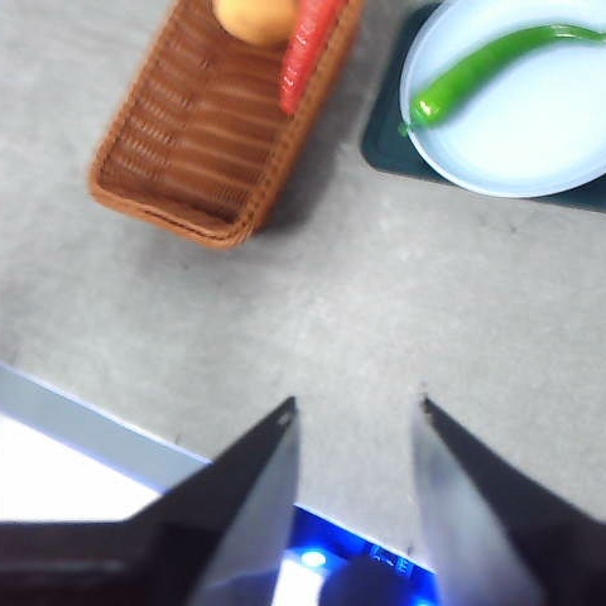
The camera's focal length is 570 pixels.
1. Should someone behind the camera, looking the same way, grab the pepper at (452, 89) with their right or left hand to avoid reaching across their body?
right
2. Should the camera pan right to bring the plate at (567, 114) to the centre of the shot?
yes
